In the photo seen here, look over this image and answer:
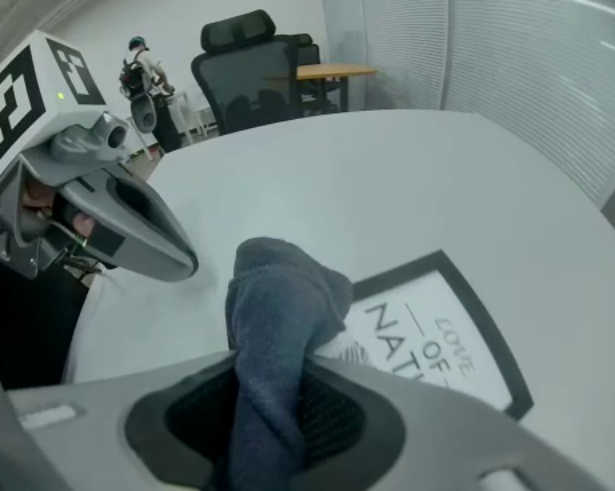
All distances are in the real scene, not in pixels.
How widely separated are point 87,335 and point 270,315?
9.65 inches

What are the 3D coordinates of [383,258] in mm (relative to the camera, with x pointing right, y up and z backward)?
(74, -12, -196)

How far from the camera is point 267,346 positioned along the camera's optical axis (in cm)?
8.4

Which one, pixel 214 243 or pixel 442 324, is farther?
pixel 214 243

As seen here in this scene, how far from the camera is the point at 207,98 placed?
2.722ft

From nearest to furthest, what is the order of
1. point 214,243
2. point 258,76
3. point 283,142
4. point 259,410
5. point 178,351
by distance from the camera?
point 259,410, point 178,351, point 214,243, point 283,142, point 258,76

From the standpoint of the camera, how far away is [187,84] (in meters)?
2.097

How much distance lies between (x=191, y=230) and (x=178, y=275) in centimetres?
12.6

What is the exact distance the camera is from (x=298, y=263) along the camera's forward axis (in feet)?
0.370

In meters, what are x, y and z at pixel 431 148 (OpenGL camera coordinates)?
(0.240, 0.180, -0.351)

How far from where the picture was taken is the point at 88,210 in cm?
7.2

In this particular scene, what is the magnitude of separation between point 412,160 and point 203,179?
0.354m

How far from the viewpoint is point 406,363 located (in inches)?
5.28

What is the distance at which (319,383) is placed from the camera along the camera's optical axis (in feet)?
0.248

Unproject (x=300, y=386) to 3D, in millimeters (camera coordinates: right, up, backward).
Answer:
(-1, -63, -80)

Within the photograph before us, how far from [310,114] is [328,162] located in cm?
273.3

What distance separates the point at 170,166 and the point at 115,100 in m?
3.495

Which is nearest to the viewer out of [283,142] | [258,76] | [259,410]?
[259,410]

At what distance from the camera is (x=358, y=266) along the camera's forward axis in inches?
7.53

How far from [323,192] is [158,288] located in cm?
23.2

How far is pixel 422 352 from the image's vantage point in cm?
13.8

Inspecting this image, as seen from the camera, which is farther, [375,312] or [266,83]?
[266,83]
